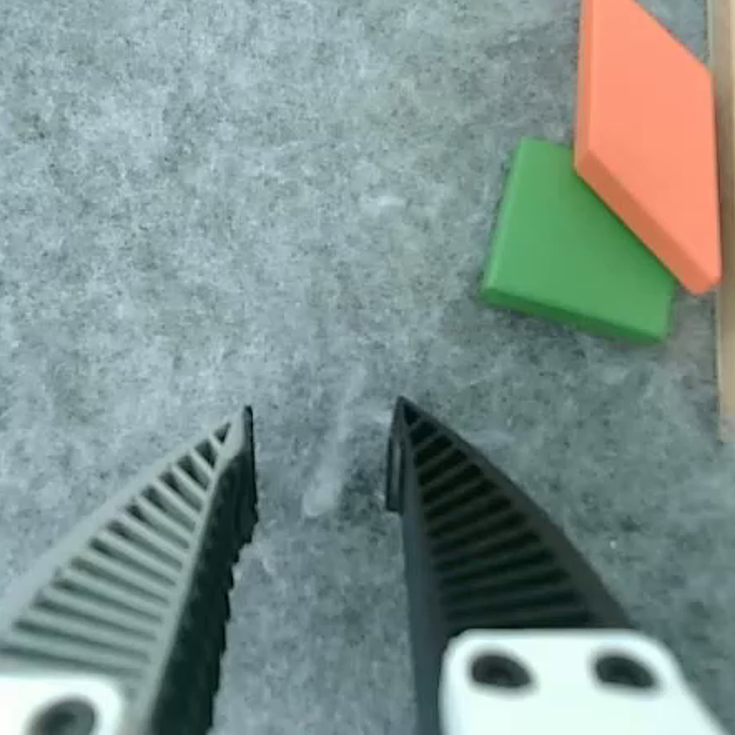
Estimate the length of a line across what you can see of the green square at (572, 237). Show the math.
True size ~ 3.1 cm
Endpoints: (497, 218), (655, 258)
Size in the image = sqrt((655 - 497)**2 + (258 - 218)**2) = 163 px
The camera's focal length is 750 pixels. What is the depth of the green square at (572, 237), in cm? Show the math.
Depth = focal length * true size / size in the image = 750 * 3.1 / 163 = 14.3 cm
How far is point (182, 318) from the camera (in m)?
0.155
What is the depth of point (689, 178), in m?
0.141
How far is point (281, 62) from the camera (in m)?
0.166
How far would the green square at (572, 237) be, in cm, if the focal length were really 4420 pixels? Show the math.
Depth = focal length * true size / size in the image = 4420 * 3.1 / 163 = 84.1 cm
